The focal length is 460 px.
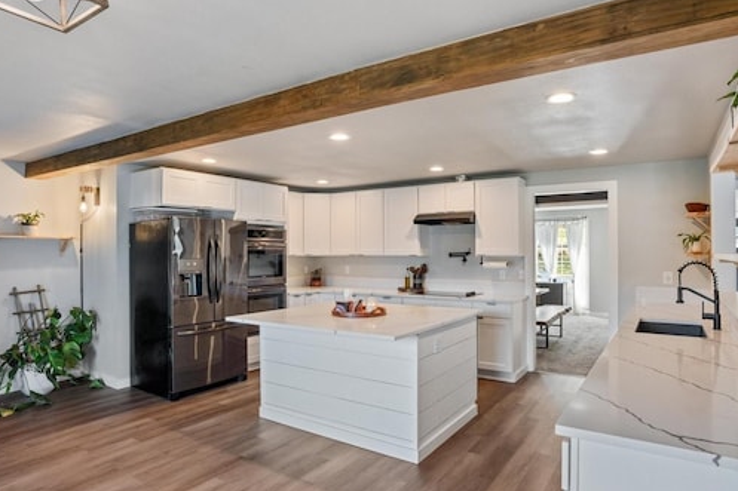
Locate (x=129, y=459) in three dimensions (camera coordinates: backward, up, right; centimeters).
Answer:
(-304, -142, -158)

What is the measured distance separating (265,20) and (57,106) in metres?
1.86

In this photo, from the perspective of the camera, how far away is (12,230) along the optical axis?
4.62 meters

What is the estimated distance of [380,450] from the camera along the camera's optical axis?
119 inches

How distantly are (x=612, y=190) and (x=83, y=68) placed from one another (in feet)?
15.0

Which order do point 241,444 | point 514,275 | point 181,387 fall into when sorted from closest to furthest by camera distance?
point 241,444 → point 181,387 → point 514,275

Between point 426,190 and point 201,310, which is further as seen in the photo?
point 426,190

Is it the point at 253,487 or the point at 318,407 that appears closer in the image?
the point at 253,487

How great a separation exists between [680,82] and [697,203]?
177 centimetres

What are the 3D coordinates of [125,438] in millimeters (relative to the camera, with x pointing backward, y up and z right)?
(-3383, -1424, -1788)

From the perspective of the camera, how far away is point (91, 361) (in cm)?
494

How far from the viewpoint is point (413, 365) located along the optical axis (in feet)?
9.62

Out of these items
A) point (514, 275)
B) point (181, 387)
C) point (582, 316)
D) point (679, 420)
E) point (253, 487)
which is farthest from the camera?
point (582, 316)

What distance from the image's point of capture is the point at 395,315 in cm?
354

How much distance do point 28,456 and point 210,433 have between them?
3.74ft

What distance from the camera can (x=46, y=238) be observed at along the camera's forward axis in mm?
4567

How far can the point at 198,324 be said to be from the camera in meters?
4.45

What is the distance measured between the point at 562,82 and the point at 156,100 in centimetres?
231

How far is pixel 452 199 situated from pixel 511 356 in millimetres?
1859

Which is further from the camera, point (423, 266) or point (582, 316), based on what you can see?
point (582, 316)

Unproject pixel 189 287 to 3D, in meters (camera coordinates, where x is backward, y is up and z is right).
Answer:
(-4.38, -0.40, -1.70)

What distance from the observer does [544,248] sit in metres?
9.85

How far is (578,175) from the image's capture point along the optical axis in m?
4.81
